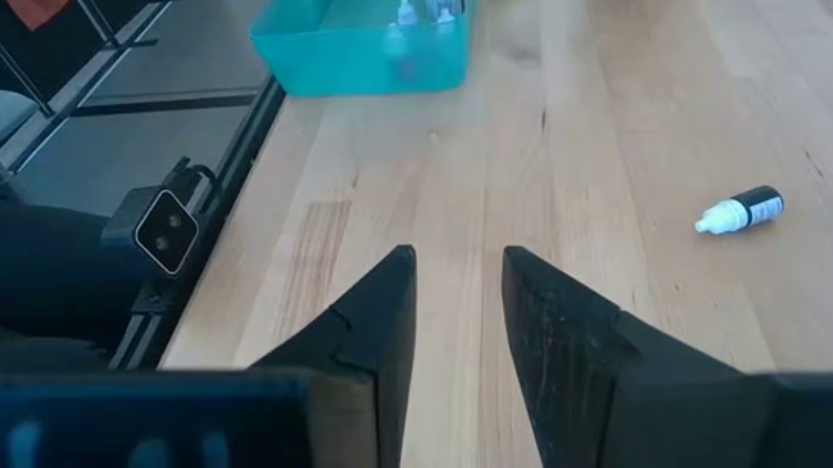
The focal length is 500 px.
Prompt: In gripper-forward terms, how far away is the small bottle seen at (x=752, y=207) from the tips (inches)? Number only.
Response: 6.4

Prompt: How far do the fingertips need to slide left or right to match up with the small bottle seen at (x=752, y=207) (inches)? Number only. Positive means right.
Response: 7.1

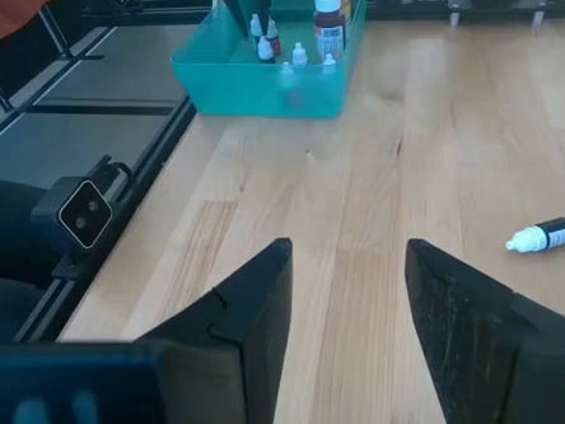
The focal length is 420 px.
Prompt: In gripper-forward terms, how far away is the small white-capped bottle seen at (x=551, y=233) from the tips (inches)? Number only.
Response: 6.7

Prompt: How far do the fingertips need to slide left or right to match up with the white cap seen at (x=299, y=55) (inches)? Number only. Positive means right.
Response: -1.1

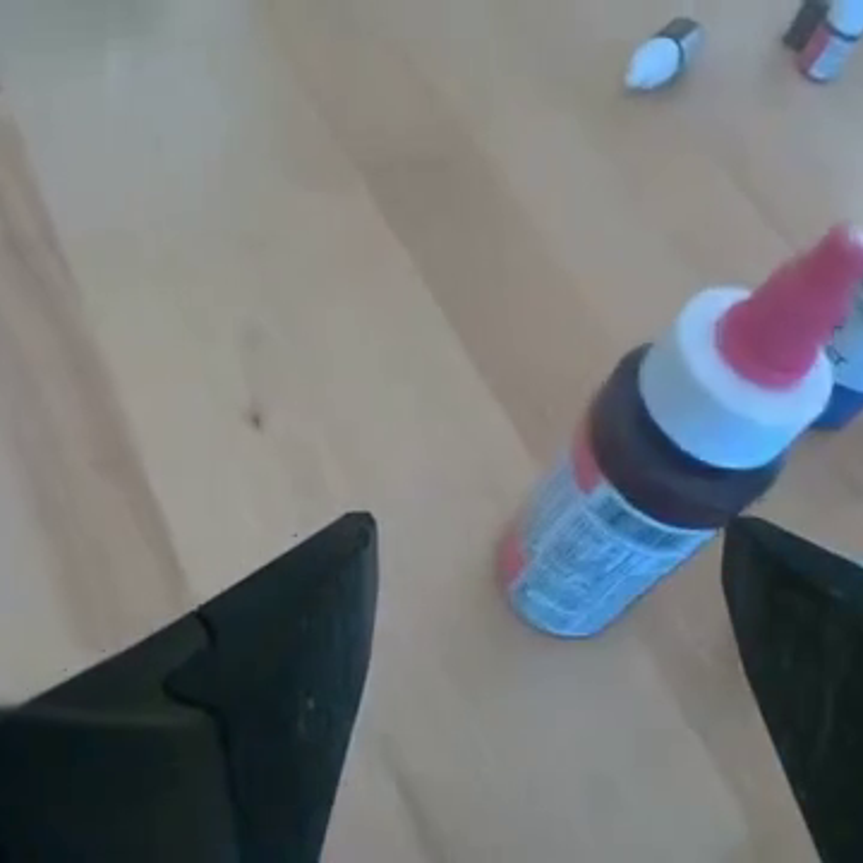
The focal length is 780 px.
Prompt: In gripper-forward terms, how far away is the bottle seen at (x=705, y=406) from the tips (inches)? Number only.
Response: 0.7

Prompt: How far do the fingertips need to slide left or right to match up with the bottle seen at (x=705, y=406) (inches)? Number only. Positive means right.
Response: 0.9

